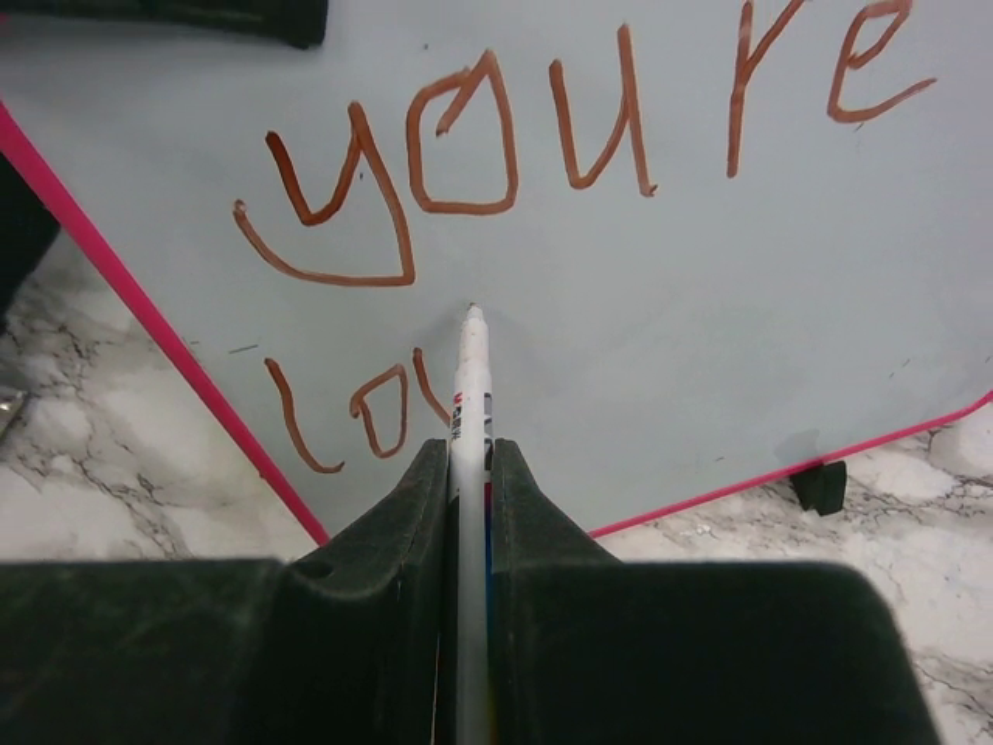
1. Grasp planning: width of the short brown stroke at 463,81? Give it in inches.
1 inch
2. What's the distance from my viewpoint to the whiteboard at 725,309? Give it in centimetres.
22 centimetres
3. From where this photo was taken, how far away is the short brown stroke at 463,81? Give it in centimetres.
15 centimetres
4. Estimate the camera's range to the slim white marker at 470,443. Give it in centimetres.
14 centimetres
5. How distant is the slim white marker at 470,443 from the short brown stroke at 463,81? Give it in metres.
0.09 metres
